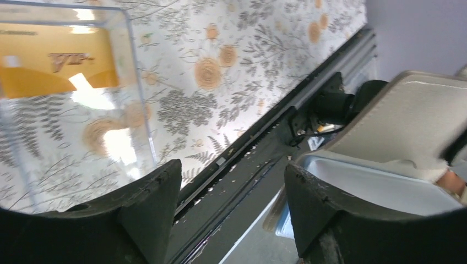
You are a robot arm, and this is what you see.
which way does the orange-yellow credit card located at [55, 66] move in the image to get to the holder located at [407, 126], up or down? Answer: down
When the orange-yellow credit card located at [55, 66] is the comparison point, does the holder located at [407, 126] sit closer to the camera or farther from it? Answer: closer
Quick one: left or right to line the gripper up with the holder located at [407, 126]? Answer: right
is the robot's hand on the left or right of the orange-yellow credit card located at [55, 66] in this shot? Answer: right
